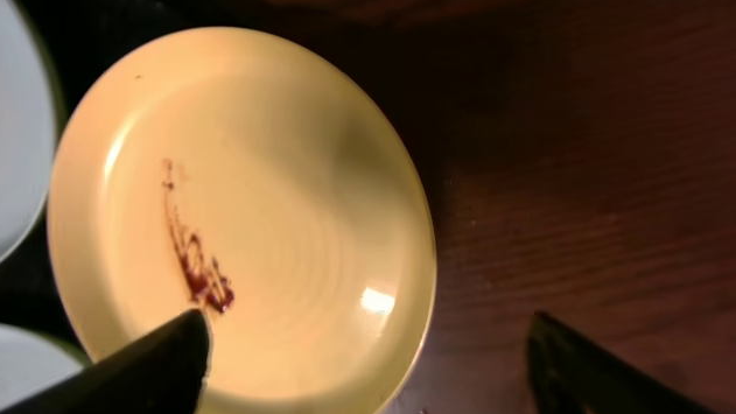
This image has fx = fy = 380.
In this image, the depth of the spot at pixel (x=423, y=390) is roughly 18.5 cm.
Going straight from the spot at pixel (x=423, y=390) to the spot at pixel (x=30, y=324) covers 22.3 cm.
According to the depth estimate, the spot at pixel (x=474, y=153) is 17.1 cm from the camera.
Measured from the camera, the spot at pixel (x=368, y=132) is 15.5 cm away.
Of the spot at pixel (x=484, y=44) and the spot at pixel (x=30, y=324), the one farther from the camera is the spot at pixel (x=30, y=324).
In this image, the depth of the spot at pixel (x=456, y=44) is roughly 16.7 cm.
